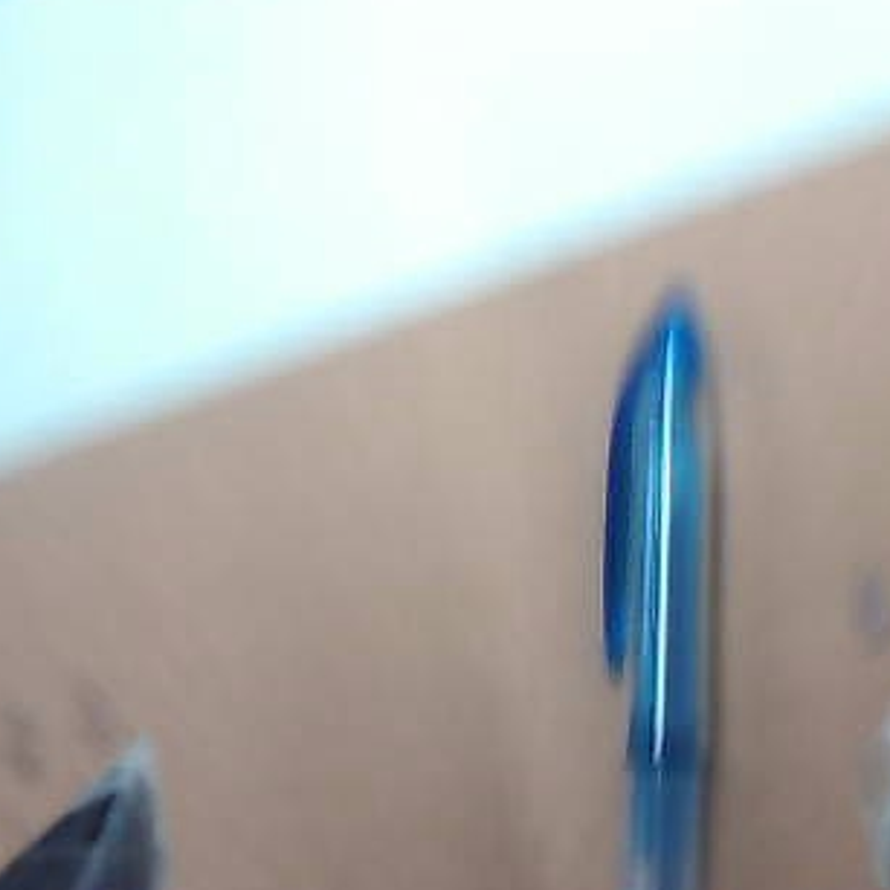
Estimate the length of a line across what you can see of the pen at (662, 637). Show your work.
Physical span ≈ 1.6 cm
Opposite edges: (604, 637), (708, 637)
Span in the image = 708 − 604 = 104 px
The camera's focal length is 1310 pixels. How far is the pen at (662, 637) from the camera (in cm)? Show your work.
Distance from the camera = focal length × physical span ÷ span in the image = 1310 × 1.6 ÷ 104 = 20.2 cm
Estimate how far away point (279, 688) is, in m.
0.209
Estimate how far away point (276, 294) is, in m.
0.234
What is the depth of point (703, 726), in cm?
19.6
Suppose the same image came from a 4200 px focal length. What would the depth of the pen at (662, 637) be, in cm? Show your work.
Distance from the camera = focal length × physical span ÷ span in the image = 4200 × 1.6 ÷ 104 = 64.6 cm
